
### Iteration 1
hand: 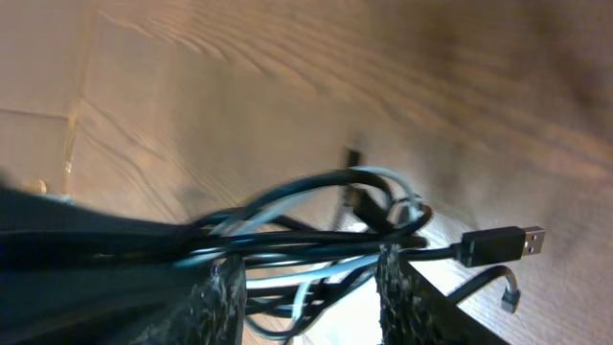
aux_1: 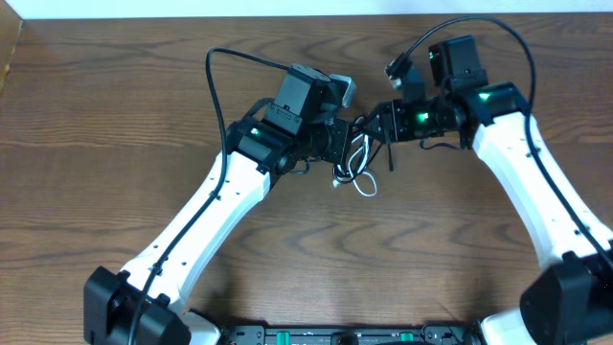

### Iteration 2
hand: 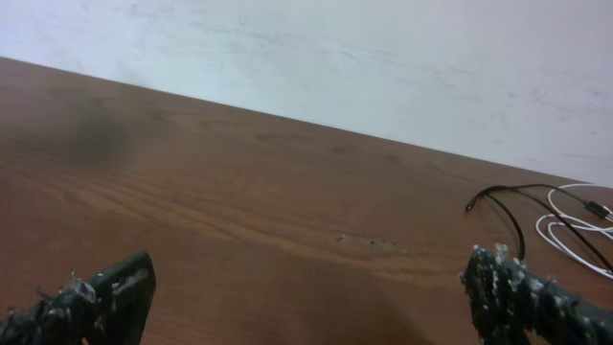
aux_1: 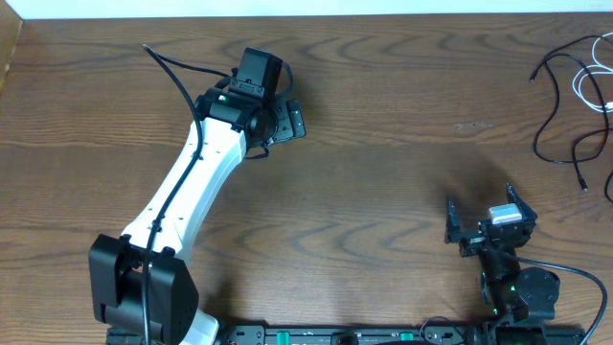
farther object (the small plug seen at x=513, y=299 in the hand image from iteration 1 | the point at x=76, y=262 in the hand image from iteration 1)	the small plug seen at x=513, y=299 in the hand image from iteration 1
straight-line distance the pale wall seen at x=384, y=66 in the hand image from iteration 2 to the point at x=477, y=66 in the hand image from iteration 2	153mm
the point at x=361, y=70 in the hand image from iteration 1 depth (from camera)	301mm
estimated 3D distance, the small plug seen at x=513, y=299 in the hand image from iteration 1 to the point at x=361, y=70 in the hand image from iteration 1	228mm
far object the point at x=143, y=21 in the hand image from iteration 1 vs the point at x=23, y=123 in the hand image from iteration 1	the point at x=23, y=123 in the hand image from iteration 1
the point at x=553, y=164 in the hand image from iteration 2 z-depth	580mm
